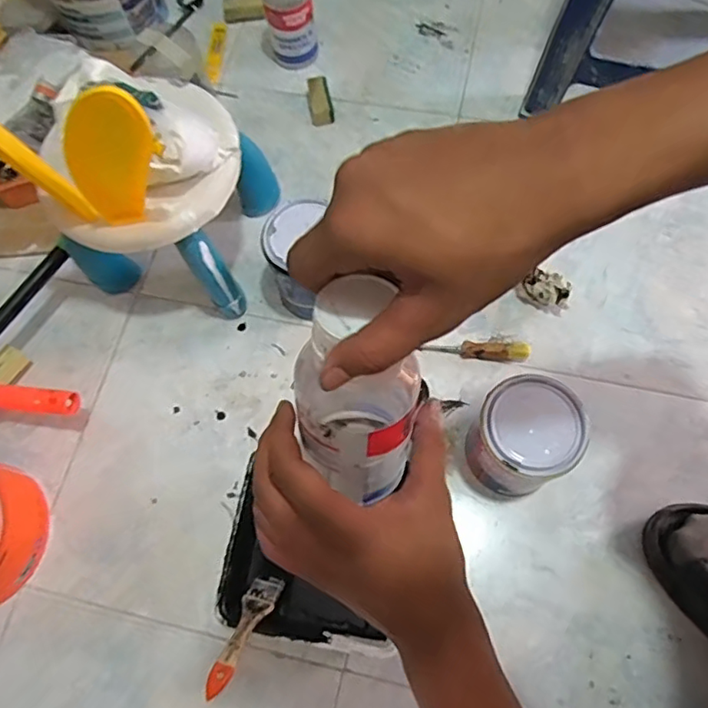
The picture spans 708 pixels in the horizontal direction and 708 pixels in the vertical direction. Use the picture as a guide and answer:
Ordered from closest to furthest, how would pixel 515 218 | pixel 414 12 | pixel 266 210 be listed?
1. pixel 515 218
2. pixel 266 210
3. pixel 414 12

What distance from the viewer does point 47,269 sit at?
729 mm

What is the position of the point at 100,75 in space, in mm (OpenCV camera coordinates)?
(-256, -282, 587)

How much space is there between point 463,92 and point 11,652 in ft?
3.140

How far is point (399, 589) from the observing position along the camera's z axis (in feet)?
1.066

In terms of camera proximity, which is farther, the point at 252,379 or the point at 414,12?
the point at 414,12

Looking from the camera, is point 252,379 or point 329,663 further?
point 252,379

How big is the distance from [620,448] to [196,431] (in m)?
0.519

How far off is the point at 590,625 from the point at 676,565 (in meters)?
0.113

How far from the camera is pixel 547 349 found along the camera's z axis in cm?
73.5

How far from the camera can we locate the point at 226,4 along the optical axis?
95.6 cm

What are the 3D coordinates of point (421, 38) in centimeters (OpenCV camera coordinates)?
(10.8, -50.6, 93.3)

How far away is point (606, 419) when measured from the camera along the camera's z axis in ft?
2.318

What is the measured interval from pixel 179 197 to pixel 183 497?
0.354m

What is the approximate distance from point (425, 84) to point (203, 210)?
47.1cm

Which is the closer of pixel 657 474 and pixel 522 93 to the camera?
pixel 657 474

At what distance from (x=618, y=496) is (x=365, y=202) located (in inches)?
22.66

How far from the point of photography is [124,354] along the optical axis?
2.549 ft

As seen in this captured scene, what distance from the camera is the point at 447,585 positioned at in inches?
13.16

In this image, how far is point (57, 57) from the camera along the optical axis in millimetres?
861

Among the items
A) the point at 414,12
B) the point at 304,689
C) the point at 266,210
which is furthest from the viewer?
the point at 414,12

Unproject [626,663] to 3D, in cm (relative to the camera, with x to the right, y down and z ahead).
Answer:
(28.9, 32.8, 61.5)

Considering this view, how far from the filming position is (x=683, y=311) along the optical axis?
2.463 ft
